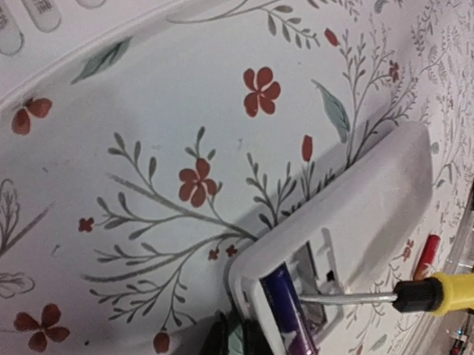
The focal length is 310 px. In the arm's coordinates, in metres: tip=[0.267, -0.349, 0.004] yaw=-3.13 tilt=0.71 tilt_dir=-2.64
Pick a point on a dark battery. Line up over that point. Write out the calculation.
Dark battery: at (302, 351)
Where the gripper would land: (228, 327)
Error right in the picture ≈ 0.018 m
Error up in the picture ≈ -0.007 m
Picture right, in the arm's axes = (cos(yaw), sin(yaw)) = (cos(-3.13), sin(-3.13)) = (-1.000, -0.012)
Picture up, in the arm's axes = (-sin(yaw), cos(yaw)) = (0.012, -1.000)
Move = error right × picture right + error up × picture up = 0.018 × (-1.000, -0.012) + (-0.007) × (0.012, -1.000) = (-0.018, 0.007) m
New position = tip + move = (0.267, -0.349) + (-0.018, 0.007) = (0.249, -0.342) m
Length of the move = √((-0.018)² + 0.007²) = 0.019 m
Already lined up (within 0.02 m)? 0.019 < 0.02, so yes
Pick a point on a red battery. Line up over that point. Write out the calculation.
Red battery: at (431, 246)
Where the gripper would land: (228, 327)
Error right in the picture ≈ 0.199 m
Error up in the picture ≈ -0.020 m (as if seen from straight overhead; perspective puts the point's pixel above the landing spot)
Picture right, in the arm's axes = (cos(yaw), sin(yaw)) = (cos(-3.13), sin(-3.13)) = (-1.000, -0.012)
Picture up, in the arm's axes = (-sin(yaw), cos(yaw)) = (0.012, -1.000)
Move = error right × picture right + error up × picture up = 0.199 × (-1.000, -0.012) + (-0.020) × (0.012, -1.000) = (-0.199, 0.018) m
New position = tip + move = (0.267, -0.349) + (-0.199, 0.018) = (0.068, -0.331) m
Length of the move = √((-0.199)² + 0.018²) = 0.200 m
Already lined up (within 0.02 m)? 0.200 ≥ 0.02, so no
